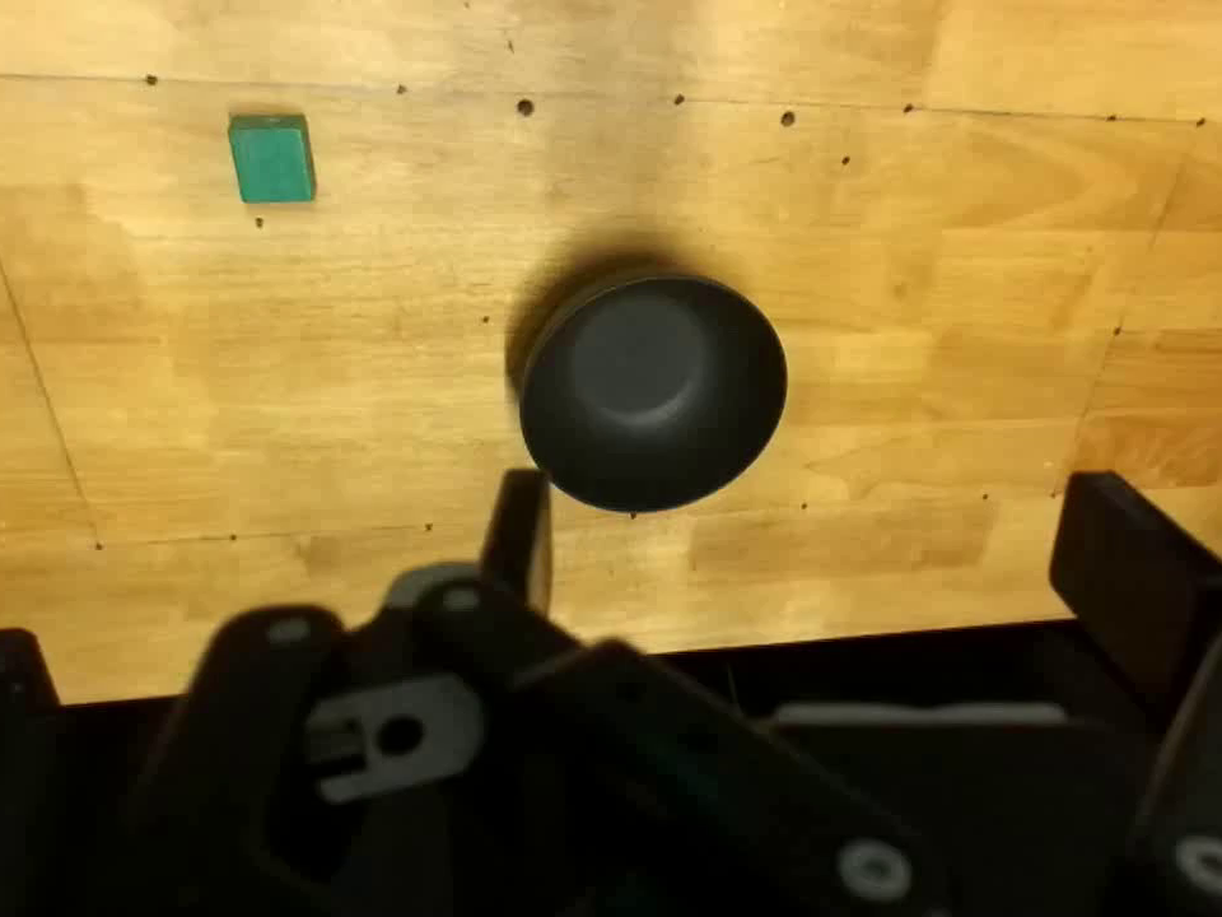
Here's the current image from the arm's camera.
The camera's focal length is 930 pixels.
Input: Measure the width of the green block from the image.
Output: approximately 36 mm
Input: At what distance from the camera does the black bowl appear?
Output: approximately 536 mm
Input: How far is it from the green block at column 273, row 161 over to the black bowl at column 652, row 395?
Output: approximately 228 mm
Input: How far is the green block from where the picture was taken?
Output: approximately 432 mm
